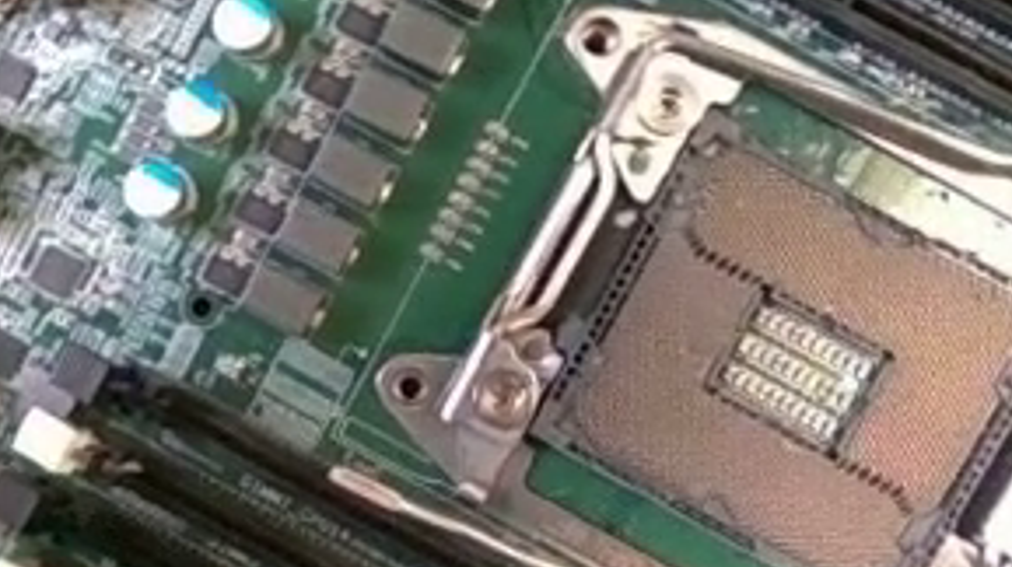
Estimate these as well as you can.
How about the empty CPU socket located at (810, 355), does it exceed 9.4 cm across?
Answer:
No
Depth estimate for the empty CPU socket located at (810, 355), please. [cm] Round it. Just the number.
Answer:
19
